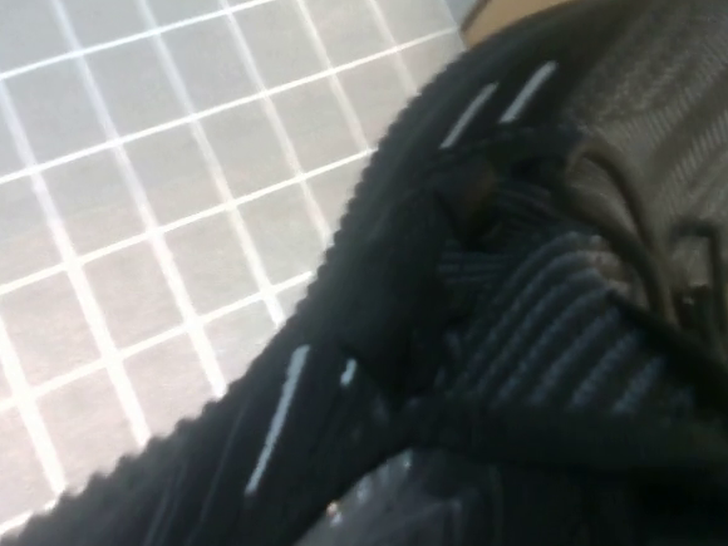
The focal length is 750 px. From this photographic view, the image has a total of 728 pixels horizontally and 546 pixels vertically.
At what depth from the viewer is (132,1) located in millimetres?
386

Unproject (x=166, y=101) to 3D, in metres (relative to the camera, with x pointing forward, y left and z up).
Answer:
(0.381, 0.099, 0.087)

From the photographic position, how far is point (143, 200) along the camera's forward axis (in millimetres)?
368

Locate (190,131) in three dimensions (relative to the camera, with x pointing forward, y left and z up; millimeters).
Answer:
(381, 88, 72)

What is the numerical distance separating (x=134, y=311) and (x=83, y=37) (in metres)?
0.140

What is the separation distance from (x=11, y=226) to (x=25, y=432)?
0.094 metres

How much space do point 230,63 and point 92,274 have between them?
0.130 metres

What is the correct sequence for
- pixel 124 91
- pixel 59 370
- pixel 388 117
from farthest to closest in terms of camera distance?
pixel 388 117, pixel 124 91, pixel 59 370

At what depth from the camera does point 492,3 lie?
0.372 m

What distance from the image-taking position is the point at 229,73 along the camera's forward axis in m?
0.393

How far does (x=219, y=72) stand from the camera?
391 mm

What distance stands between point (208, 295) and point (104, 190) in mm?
71

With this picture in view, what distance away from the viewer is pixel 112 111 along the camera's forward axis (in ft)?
1.221

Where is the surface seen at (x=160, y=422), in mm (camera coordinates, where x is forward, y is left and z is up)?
(349, 94, -69)

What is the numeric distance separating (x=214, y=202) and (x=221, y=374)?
0.086m

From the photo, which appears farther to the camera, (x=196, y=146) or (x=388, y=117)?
(x=388, y=117)

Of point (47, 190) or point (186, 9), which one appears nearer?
point (47, 190)

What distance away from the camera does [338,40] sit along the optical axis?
41.3cm

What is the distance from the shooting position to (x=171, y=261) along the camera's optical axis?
36.5 cm

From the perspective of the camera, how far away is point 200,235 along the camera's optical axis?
37.2cm

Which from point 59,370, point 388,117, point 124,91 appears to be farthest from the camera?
point 388,117

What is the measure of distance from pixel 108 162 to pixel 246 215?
0.231 ft
